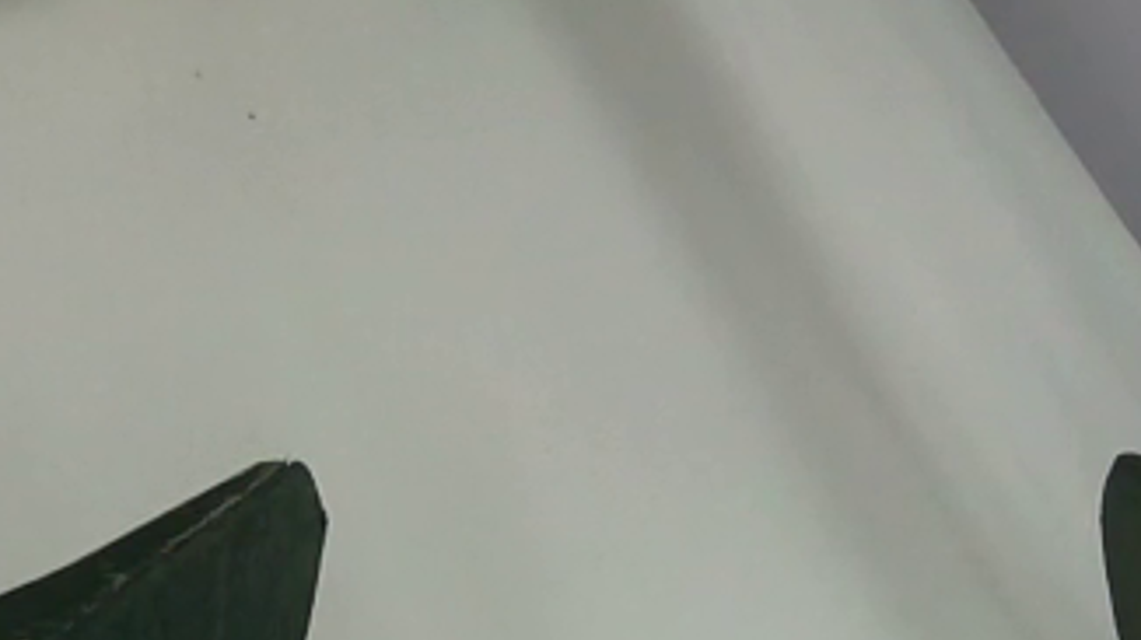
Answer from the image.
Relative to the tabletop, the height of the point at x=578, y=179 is 0.0 cm.
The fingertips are 27.3 cm off the tabletop.
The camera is 37.9 cm above the tabletop.
